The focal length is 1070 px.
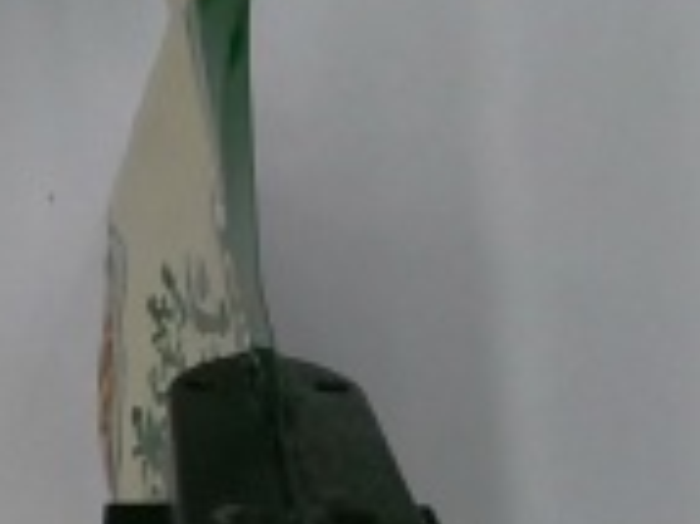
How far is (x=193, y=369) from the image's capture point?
0.408 feet

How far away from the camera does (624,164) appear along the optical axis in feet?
0.979

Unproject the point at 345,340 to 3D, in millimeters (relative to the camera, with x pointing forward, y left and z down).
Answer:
(271, 2, 20)

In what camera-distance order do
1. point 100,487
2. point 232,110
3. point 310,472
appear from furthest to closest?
point 100,487 → point 232,110 → point 310,472

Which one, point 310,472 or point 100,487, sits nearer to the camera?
point 310,472

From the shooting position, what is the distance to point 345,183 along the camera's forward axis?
281mm

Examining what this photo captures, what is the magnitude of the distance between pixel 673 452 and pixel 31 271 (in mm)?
169

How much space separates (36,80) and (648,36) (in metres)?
0.162

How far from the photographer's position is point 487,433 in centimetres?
27.5

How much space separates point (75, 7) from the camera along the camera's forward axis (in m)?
0.275

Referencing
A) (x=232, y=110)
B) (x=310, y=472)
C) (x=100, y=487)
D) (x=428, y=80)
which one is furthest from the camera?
(x=428, y=80)

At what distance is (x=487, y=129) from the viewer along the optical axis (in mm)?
292

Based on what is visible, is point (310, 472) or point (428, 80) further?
point (428, 80)

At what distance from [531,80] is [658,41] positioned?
3.7 centimetres

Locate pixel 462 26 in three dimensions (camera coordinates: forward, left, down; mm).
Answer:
(296, -28, -61)

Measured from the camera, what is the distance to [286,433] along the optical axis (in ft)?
0.320

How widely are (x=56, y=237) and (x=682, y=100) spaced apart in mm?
168

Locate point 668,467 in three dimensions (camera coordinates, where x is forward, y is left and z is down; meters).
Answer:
(0.285, -0.079, 0.053)

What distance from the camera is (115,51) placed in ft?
0.901

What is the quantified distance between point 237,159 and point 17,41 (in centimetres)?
17.4

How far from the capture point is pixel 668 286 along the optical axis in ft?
0.965

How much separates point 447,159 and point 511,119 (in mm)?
20
